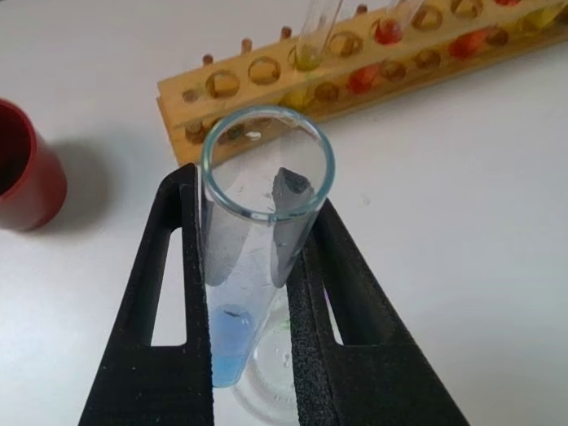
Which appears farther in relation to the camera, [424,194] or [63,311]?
[424,194]

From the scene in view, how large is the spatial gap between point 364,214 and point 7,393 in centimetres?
30.7

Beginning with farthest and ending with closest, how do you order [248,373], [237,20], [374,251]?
[237,20]
[374,251]
[248,373]

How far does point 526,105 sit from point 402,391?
0.446 meters

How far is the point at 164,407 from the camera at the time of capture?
0.234 ft

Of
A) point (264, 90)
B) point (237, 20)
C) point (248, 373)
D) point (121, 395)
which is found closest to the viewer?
point (121, 395)

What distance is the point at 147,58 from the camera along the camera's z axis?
45.5cm

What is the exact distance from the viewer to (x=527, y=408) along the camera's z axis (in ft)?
1.312

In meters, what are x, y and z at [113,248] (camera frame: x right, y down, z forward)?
(-0.136, 0.029, 0.406)

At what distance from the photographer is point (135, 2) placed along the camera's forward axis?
1.539 ft

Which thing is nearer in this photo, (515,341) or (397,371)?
(397,371)

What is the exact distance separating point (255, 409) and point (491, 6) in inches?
12.89

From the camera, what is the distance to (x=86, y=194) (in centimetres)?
41.7

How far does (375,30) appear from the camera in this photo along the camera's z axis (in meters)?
0.377

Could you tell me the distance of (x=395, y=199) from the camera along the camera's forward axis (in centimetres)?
43.7

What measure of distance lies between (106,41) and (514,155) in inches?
14.19

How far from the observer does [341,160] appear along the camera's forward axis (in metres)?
0.443

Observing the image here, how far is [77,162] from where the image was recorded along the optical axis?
0.423 metres

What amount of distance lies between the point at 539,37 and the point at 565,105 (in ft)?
0.201

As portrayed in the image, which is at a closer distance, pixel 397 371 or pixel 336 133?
pixel 397 371

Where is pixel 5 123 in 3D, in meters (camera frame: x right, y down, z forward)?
(-0.207, -0.067, 0.362)

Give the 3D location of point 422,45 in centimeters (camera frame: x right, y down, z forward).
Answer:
(9.4, -11.6, 38.0)

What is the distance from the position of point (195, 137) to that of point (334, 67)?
0.403 feet
